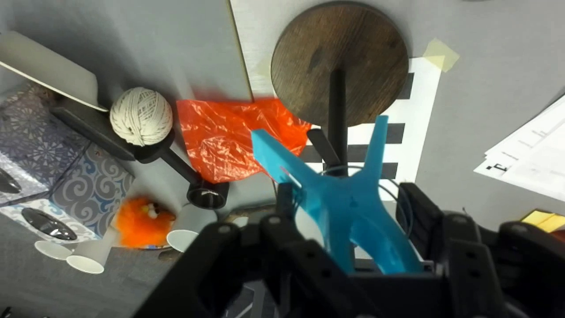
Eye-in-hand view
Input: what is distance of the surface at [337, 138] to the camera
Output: Looks like 31 centimeters.
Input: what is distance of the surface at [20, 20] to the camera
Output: Looks like 42 centimeters.
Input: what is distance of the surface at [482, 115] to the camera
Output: Looks like 44 centimeters.
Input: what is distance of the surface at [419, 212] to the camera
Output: Looks like 14 centimeters.
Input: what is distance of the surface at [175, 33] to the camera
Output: Looks like 40 centimeters.
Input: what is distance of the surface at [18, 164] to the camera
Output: Looks like 42 centimeters.
